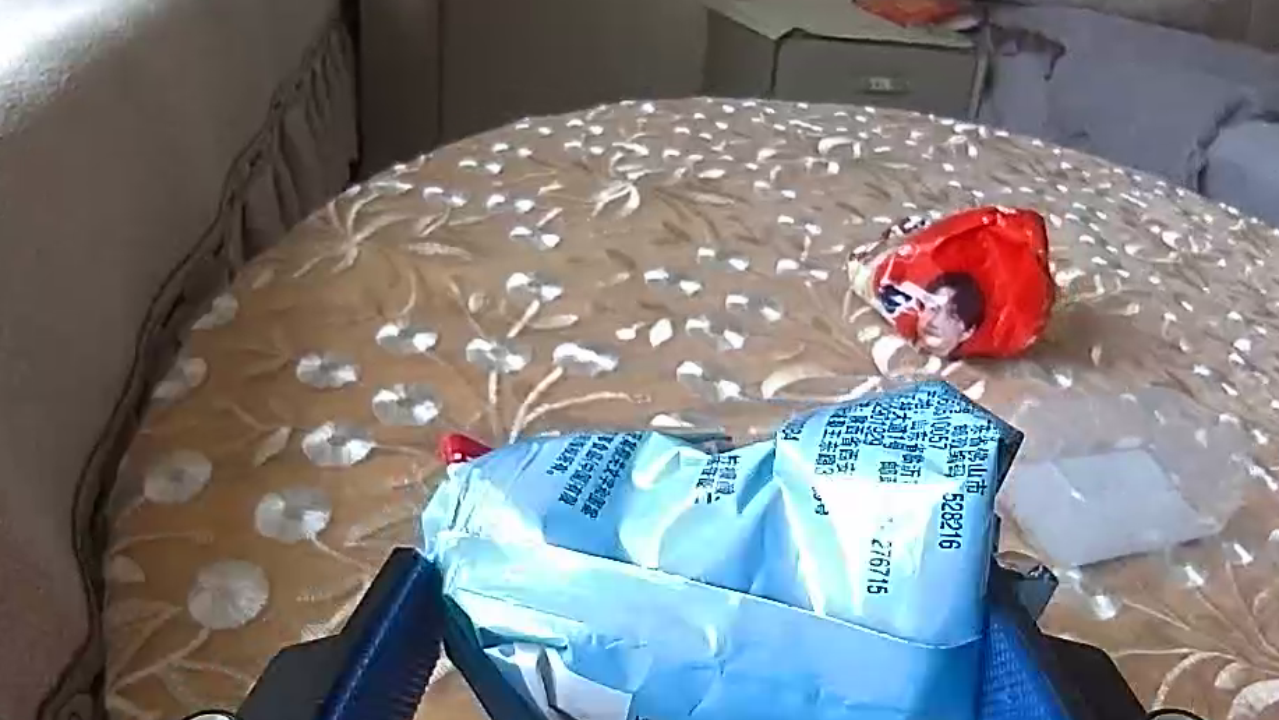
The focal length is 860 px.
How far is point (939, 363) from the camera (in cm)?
33.8
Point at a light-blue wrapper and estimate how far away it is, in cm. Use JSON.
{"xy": [762, 620], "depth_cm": 9.7}
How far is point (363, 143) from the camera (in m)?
1.107
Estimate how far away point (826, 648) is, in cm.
9.5
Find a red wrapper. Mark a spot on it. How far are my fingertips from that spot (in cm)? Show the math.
Where the fingertips would meet: pixel (684, 578), depth ≈ 13.1 cm
Red wrapper: pixel (963, 286), depth ≈ 32.1 cm
Forward = object depth - fingertip depth = 32.1 - 13.1 = 19.0 cm
Right of the fingertips ≈ 10.8 cm
Down from the fingertips ≈ -6.1 cm
Total distance = √(forward² + right² + down²) = √(19.0² + 10.8² + (-6.1)²) = 22.7 cm
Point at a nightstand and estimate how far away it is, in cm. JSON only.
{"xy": [762, 48], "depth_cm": 151.2}
